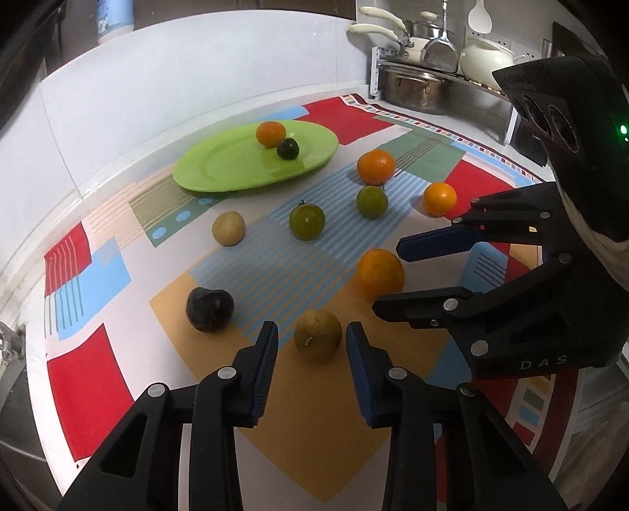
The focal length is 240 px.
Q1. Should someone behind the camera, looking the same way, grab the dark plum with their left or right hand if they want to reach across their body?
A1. right

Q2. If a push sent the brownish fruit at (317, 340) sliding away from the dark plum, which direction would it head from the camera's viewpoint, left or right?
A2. right

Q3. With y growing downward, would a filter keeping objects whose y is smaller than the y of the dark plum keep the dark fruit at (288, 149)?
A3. yes

